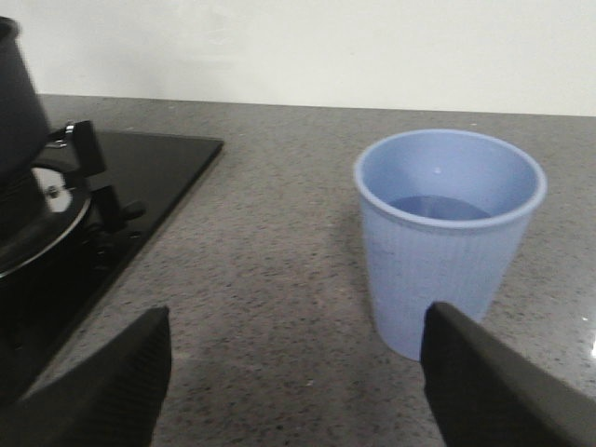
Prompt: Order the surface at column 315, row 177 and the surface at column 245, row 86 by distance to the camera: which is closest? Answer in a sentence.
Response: Between the surface at column 245, row 86 and the surface at column 315, row 177, the nearer to the camera turns out to be the surface at column 315, row 177.

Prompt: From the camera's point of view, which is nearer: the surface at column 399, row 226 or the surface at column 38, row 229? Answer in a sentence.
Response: In this photo, of the surface at column 399, row 226 and the surface at column 38, row 229, the one closer to the camera is the surface at column 399, row 226.

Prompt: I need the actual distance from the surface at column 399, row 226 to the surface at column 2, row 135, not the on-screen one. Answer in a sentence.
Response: The real-world distance between the surface at column 399, row 226 and the surface at column 2, row 135 is approximately 27.1 cm.

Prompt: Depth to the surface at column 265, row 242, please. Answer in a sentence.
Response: The depth of the surface at column 265, row 242 is 34.7 cm.

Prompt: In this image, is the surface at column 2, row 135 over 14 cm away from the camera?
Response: Yes

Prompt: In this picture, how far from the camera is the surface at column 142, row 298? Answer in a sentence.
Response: The distance between the lens and the surface at column 142, row 298 is 30.9 cm.

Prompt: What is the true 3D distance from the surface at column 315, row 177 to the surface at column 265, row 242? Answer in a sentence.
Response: The real-world distance between the surface at column 315, row 177 and the surface at column 265, row 242 is approximately 9.8 cm.

